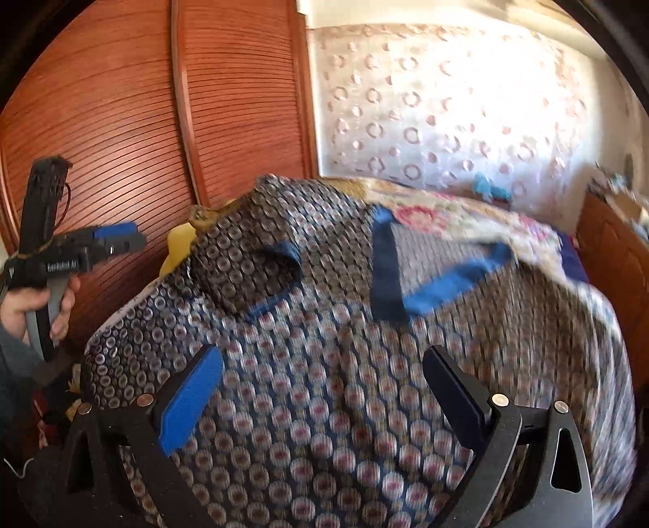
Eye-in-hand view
**Question:** At which pixel can you see the wooden wardrobe doors, and how far away, in centimetres? Format: JSON
**Answer:** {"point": [142, 121], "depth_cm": 49}

**Question:** At what distance from the camera does the point at (177, 189) appear in centimetres? A rough figure will do. Format: JSON
**Answer:** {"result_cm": 68}

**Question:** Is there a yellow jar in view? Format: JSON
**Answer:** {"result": false}

